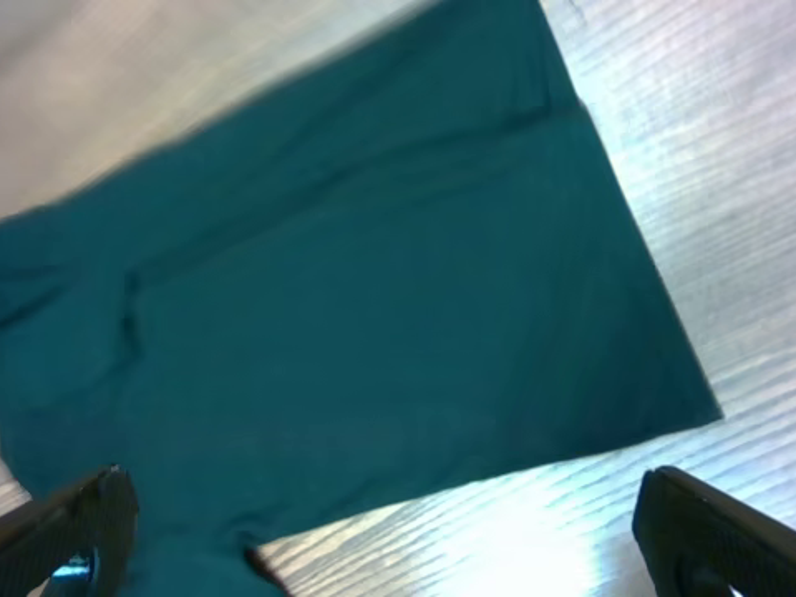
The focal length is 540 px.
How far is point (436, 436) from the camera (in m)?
0.418
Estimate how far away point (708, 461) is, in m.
0.362
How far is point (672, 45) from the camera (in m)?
0.355
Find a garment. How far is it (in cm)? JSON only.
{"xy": [332, 320], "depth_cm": 43.9}
